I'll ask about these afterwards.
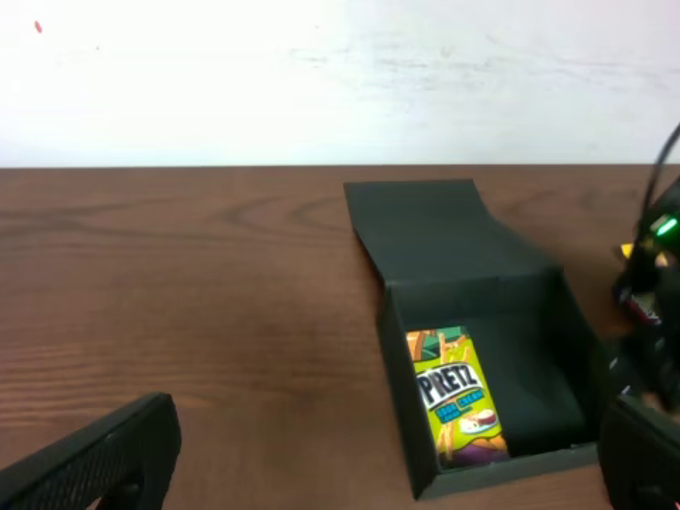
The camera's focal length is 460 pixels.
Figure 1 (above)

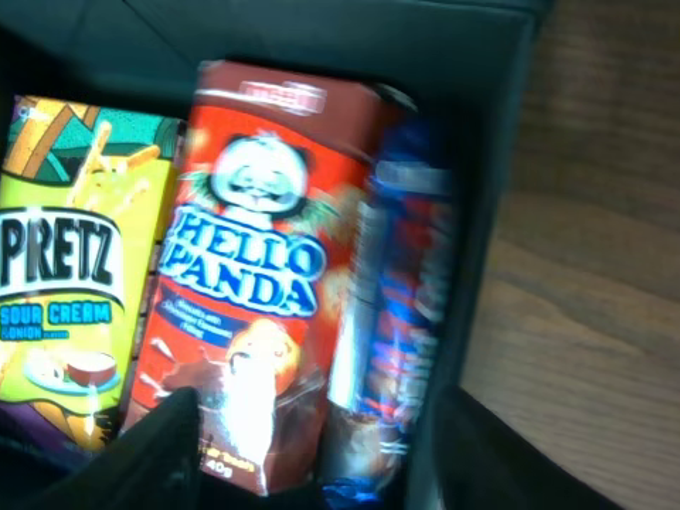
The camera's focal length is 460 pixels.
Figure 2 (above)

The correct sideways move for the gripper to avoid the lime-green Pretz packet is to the right.
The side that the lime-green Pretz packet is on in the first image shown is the right.
